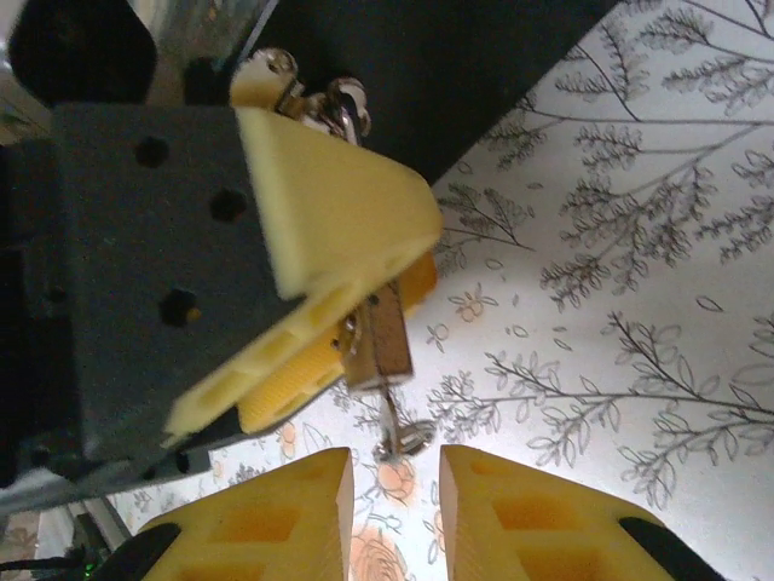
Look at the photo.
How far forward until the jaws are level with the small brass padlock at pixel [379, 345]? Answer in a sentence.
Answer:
Depth-wise, along the approach, the small brass padlock at pixel [379, 345] lies in front of the fingers by 9 millimetres.
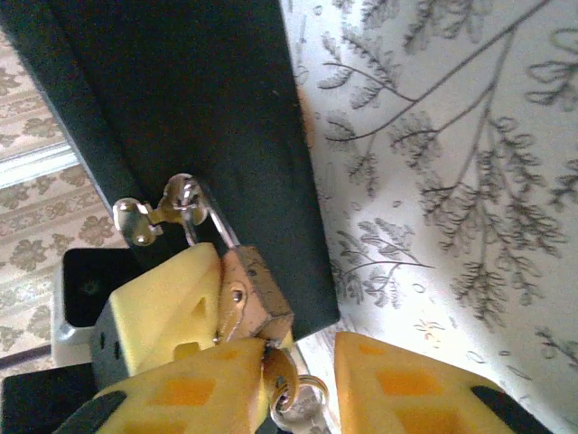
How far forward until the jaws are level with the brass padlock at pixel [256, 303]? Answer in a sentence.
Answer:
Depth-wise, along the approach, the brass padlock at pixel [256, 303] lies in front of the fingers by 11 millimetres.
